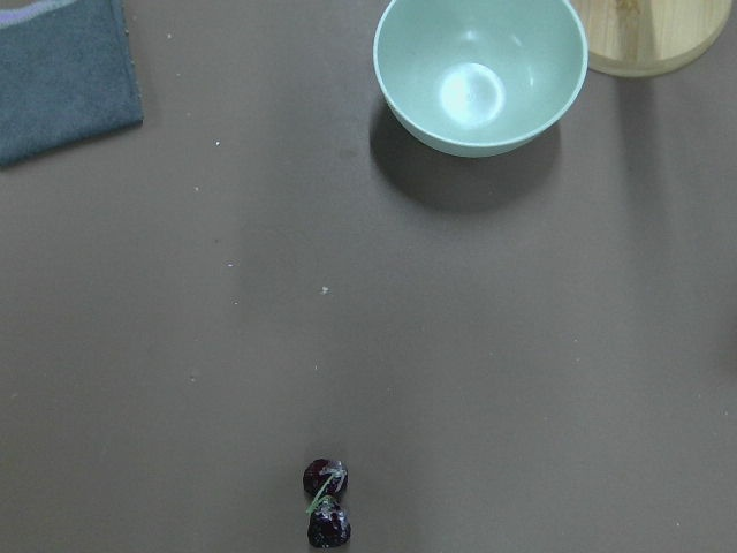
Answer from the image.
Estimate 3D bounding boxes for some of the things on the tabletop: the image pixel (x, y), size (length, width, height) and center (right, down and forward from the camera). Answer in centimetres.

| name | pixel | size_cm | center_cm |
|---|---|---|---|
| dark red cherry | [319, 471] | [2.7, 2.1, 1.8] | [-2.6, 12.5, 33.2] |

